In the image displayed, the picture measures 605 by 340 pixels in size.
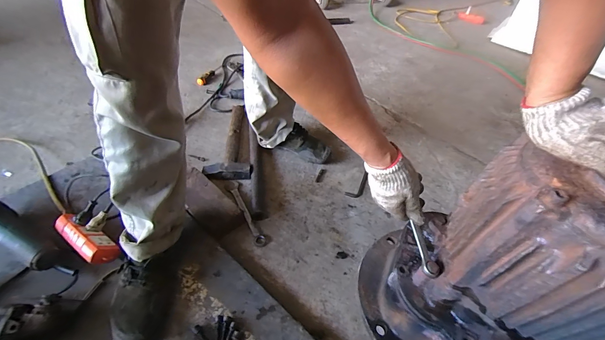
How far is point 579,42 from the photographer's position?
0.266 m

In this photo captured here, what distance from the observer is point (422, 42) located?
5.578 feet

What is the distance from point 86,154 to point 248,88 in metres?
0.523

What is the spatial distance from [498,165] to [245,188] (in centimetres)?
63.9

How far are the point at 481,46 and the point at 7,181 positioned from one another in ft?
7.315

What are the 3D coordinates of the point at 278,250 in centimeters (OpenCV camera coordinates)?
(-6.1, 20.0, 72.2)

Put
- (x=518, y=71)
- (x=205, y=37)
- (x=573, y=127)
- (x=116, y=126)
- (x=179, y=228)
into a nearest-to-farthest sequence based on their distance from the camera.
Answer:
(x=573, y=127), (x=116, y=126), (x=179, y=228), (x=205, y=37), (x=518, y=71)

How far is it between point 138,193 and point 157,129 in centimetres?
14.9

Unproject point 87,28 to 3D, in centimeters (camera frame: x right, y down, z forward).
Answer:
(-24.4, -16.1, 33.0)

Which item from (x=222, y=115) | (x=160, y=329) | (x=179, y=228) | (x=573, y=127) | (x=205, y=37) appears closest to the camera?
(x=573, y=127)

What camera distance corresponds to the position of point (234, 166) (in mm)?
841

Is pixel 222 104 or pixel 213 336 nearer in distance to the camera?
pixel 213 336

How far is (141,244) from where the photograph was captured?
543 millimetres

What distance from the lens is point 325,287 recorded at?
0.675m

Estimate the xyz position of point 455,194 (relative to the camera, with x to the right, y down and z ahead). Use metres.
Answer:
(0.474, 0.076, 0.899)

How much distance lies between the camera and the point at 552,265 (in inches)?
11.19

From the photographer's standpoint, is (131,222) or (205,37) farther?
(205,37)

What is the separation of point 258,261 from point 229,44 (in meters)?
1.077

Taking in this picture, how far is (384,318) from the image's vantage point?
0.533 meters

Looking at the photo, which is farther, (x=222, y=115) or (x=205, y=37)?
(x=205, y=37)

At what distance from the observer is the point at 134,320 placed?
52.7 centimetres

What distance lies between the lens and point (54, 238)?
64.2 cm

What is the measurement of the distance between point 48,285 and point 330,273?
59.4 centimetres
